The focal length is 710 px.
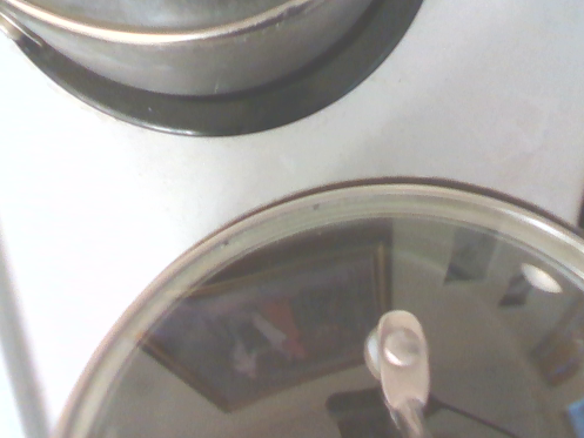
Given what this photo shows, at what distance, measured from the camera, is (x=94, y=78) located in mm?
294

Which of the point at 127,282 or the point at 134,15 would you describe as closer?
the point at 134,15

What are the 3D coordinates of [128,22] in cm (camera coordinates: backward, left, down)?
(-20.3, 4.7, -5.6)

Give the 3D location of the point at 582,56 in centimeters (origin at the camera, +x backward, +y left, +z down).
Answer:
(-30.8, -12.7, -7.1)

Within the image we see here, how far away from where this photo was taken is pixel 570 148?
0.310m

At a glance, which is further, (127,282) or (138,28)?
(127,282)

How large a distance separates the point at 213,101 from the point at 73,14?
0.096 metres

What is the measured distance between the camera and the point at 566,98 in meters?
0.309

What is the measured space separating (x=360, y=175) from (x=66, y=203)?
0.406 feet

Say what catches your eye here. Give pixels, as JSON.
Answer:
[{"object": "lid", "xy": [286, 315]}, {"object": "steel handle mount", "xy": [401, 350]}]

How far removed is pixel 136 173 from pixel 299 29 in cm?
10.9

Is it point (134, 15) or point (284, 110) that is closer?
point (134, 15)

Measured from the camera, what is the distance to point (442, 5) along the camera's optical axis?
0.303 metres

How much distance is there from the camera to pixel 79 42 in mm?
213

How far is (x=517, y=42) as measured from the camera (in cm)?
30.6

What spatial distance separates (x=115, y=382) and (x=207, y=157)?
0.136 m

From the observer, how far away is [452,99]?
1.005 feet

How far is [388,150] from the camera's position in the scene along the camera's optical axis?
0.306 m
